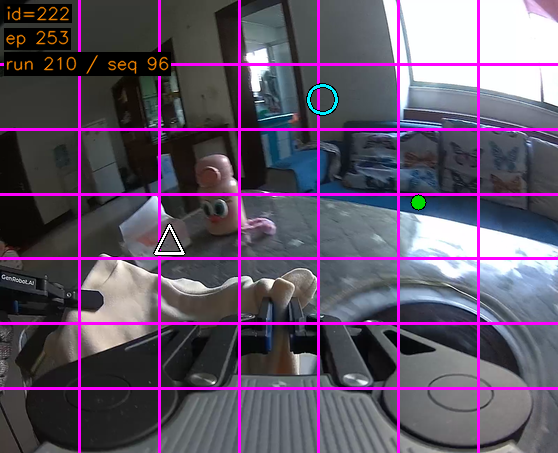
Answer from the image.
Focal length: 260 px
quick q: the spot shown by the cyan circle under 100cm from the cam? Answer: No.
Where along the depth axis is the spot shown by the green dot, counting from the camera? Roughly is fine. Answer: Relative to the camera, the spot shown by the green dot sits at a depth of 122cm.
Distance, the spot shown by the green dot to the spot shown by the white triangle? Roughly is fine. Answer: A straight line from the spot shown by the green dot to the spot shown by the white triangle would be 124cm long.
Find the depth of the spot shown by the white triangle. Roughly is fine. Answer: Along the camera's viewing axis, the spot shown by the white triangle is 44cm out.
